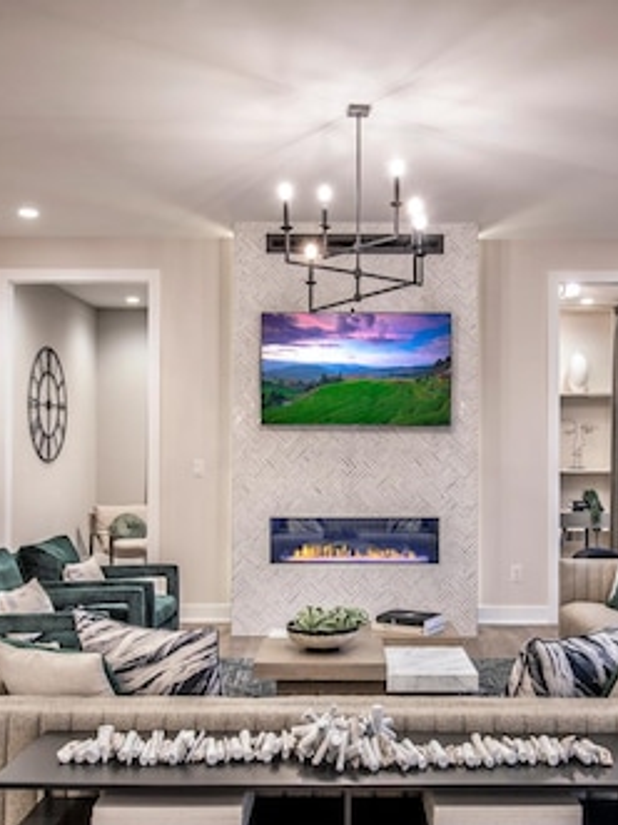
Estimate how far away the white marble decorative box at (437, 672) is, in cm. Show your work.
Edge pixels: (385, 671), (478, 671)
True size: about 37.4 cm
Size in pixels = 478 - 385 = 93 px
Focal length: about 1050 px
Depth = focal length * true size / size in pixels = 1050 * 37.4 / 93 = 422.3 cm
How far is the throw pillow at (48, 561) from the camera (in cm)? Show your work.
Edge pixels: (19, 570), (78, 551)
True size: about 32.4 cm
Size in pixels = sqrt((78 - 19)^2 + (570 - 551)^2) = 62 px
Depth = focal length * true size / size in pixels = 1050 * 32.4 / 62 = 548.7 cm
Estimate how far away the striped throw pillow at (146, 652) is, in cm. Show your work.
Edge pixels: (79, 643), (219, 663)
True size: about 36.6 cm
Size in pixels = sqrt((219 - 79)^2 + (663 - 643)^2) = 141 px
Depth = focal length * true size / size in pixels = 1050 * 36.6 / 141 = 272.6 cm
